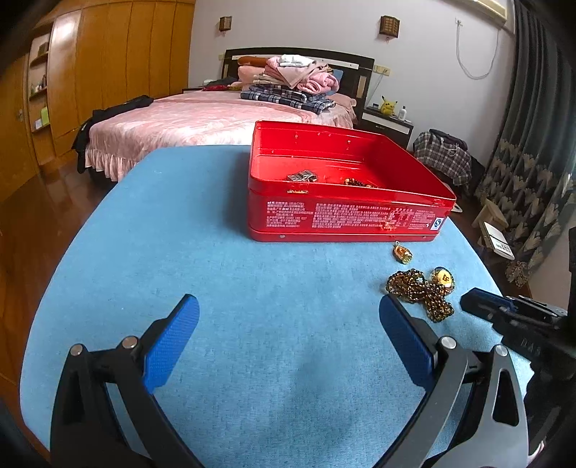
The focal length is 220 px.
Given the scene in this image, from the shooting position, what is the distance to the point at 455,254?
0.239 metres

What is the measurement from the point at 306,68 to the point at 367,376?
1.453m

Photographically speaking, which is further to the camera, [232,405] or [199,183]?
[199,183]

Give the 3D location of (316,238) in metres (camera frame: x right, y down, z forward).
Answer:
(0.027, 0.002, 0.223)

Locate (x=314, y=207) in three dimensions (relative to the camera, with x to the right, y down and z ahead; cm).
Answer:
(2.2, -2.6, 19.6)

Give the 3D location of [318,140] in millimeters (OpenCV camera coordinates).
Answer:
(52, -173, 371)

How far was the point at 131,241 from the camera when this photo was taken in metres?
0.195

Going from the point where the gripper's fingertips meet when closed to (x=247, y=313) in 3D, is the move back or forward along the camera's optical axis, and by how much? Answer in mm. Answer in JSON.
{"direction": "forward", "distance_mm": 29}

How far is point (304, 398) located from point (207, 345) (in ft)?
0.247

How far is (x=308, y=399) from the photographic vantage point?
0.375ft

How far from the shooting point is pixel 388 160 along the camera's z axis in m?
0.356

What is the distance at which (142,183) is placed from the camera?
0.284 meters

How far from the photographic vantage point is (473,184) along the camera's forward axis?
5.305 ft

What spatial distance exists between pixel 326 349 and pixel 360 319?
39mm

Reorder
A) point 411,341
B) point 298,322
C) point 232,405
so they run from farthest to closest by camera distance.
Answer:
point 298,322 → point 232,405 → point 411,341

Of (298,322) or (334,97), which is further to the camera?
(334,97)

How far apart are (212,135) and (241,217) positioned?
503 mm

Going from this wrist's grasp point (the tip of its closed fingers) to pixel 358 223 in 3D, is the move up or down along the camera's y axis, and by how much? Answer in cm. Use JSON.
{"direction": "up", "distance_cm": 4.8}

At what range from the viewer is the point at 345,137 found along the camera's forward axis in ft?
1.216

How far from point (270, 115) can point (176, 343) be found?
106.7cm

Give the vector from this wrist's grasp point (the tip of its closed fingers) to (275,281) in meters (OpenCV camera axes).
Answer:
(-0.012, 0.003, 0.055)

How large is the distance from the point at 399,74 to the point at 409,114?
449mm

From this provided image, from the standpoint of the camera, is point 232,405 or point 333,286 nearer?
point 232,405

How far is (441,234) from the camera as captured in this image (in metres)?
0.269

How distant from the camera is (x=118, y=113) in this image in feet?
3.495

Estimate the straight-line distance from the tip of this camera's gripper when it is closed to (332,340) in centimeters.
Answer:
5.5

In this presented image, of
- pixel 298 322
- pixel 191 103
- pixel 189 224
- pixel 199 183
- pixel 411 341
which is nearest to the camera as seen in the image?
pixel 411 341
